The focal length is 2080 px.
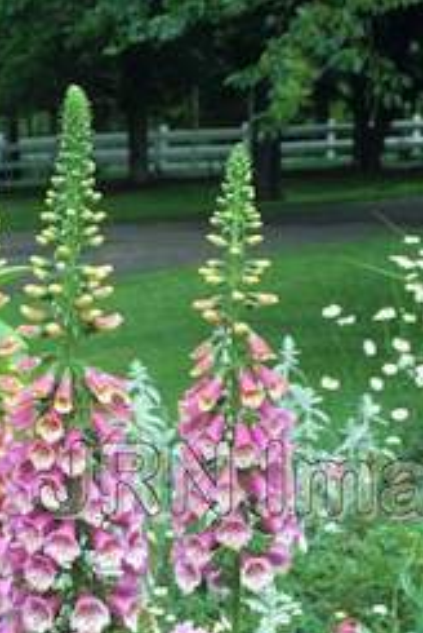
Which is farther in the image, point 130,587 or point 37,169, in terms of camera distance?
point 37,169

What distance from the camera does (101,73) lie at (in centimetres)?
3812

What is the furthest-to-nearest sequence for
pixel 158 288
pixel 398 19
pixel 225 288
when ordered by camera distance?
pixel 398 19 → pixel 158 288 → pixel 225 288

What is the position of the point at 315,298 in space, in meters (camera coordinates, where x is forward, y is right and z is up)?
(18.34, 0.92, 0.16)

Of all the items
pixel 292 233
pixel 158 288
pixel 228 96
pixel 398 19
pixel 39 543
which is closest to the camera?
pixel 39 543

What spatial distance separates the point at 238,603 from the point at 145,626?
1.48m

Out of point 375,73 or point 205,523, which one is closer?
point 205,523

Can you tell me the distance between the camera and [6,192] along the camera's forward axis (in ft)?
128

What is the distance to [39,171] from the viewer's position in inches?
1737

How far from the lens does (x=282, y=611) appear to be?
5.46 m

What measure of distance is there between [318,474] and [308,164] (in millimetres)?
38774

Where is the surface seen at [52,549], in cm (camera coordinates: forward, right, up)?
(322, -25, -36)

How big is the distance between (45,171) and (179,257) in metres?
20.8

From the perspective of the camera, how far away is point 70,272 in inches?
134

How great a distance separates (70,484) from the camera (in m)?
3.24

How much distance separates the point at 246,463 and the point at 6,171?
4042cm

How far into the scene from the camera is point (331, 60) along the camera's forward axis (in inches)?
536

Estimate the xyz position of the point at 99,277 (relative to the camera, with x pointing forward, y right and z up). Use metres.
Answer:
(3.45, -0.18, 0.06)

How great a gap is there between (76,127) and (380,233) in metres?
22.1

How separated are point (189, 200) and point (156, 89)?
4262mm

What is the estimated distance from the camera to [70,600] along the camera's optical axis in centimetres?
329

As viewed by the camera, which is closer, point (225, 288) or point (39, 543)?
point (39, 543)

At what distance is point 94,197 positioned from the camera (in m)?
3.48
